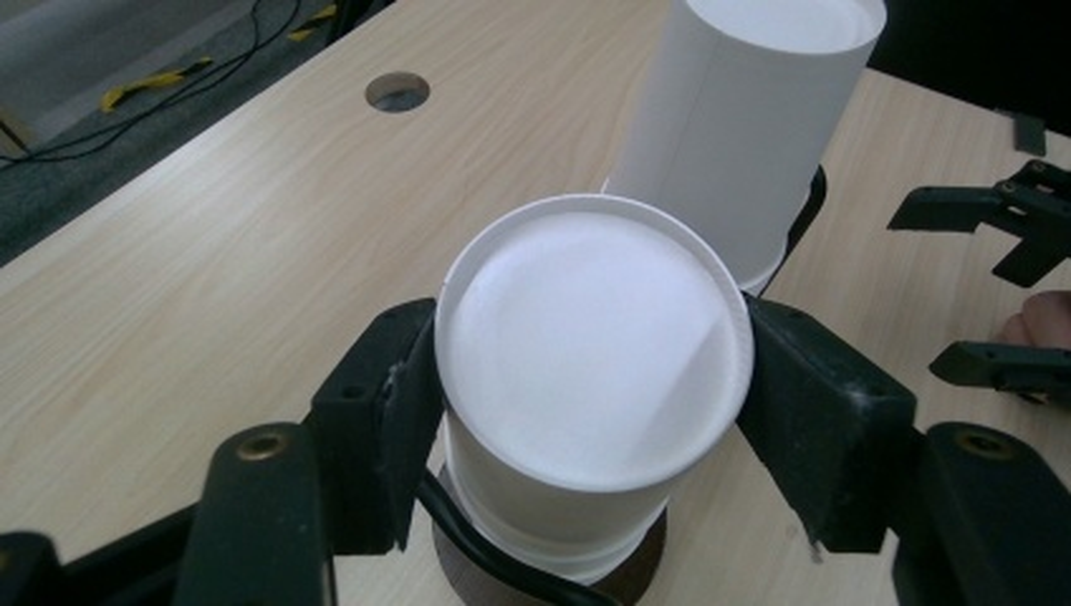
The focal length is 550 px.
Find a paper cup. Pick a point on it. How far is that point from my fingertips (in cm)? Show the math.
Where the fingertips would meet: at (583, 340), depth: about 11.4 cm
Paper cup: at (592, 326), depth: about 9.1 cm
Ahead = object depth - fingertip depth = 9.1 - 11.4 = -2.3 cm
Right of the fingertips: about 0.0 cm
Down from the fingertips: about -0.4 cm
Total distance = sqrt(ahead^2 + right^2 + down^2) = sqrt((-2.3)^2 + 0.0^2 + (-0.4)^2) = 2.3 cm
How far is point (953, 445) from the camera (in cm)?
6.3
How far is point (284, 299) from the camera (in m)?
0.318
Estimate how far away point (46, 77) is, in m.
1.384
